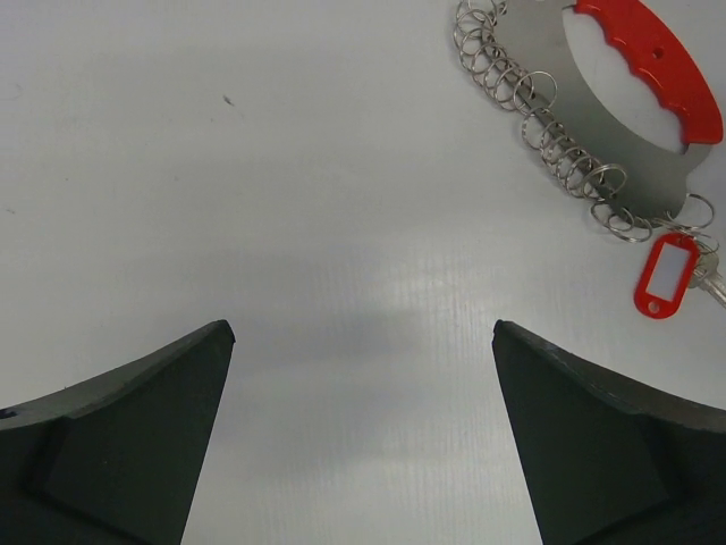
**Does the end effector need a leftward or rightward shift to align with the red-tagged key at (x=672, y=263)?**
Right.

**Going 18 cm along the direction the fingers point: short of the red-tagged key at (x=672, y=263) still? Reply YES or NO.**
NO.

